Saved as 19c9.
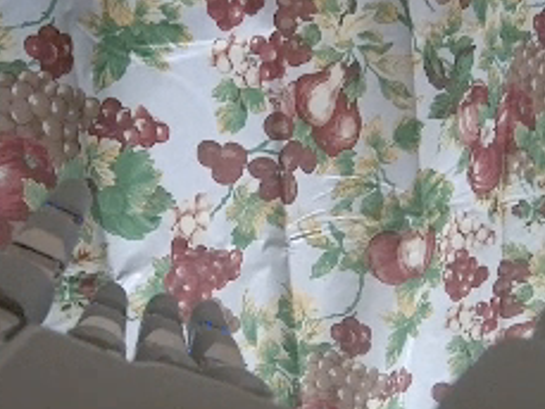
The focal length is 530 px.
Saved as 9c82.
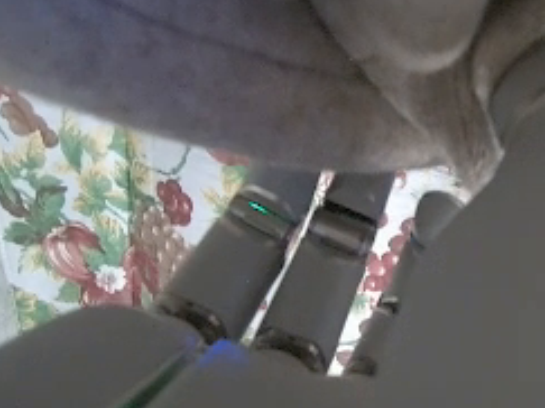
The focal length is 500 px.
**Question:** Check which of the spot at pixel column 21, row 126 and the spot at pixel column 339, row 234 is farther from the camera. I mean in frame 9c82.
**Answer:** spot at pixel column 21, row 126

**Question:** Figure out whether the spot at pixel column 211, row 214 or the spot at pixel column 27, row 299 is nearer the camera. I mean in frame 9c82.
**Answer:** spot at pixel column 211, row 214

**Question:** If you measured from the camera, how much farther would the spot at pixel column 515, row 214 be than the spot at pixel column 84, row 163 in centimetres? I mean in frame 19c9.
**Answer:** 18.5

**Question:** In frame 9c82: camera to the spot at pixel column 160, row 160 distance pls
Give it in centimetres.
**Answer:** 55.1

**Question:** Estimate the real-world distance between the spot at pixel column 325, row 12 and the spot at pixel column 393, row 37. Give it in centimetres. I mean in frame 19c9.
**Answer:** 8.0

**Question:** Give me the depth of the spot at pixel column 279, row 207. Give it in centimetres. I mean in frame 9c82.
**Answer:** 12.2

